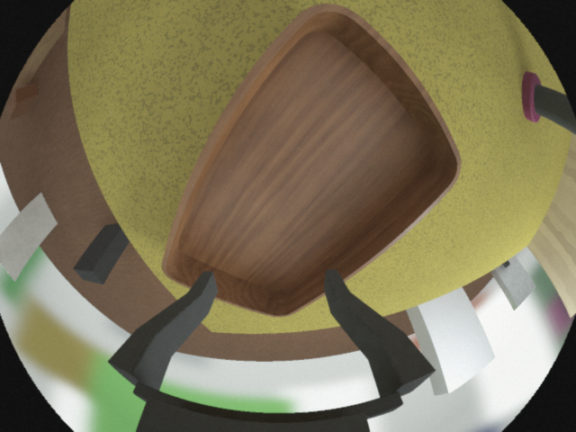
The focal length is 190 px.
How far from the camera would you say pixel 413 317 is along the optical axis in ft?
4.601

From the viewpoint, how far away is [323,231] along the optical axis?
0.661 feet

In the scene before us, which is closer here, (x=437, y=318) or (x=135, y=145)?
(x=135, y=145)

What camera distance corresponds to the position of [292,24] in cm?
6.2

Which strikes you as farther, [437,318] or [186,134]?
[437,318]

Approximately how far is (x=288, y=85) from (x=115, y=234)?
1.343 meters

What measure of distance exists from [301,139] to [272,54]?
7.5cm

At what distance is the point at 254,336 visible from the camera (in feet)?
7.011

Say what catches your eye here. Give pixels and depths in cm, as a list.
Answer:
- tray (311, 167): 15.8 cm

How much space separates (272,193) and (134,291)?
7.678 feet

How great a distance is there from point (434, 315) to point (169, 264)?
203.4 centimetres

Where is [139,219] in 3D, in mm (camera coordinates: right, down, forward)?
(-184, 4, 183)

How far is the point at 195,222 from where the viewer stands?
0.611 ft

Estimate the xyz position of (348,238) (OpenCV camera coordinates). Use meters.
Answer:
(0.070, 0.025, 0.209)

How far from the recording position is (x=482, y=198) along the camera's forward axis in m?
0.188

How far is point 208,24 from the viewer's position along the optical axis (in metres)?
0.081

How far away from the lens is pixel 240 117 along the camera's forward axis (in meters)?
0.129

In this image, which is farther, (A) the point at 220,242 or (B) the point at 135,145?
(A) the point at 220,242
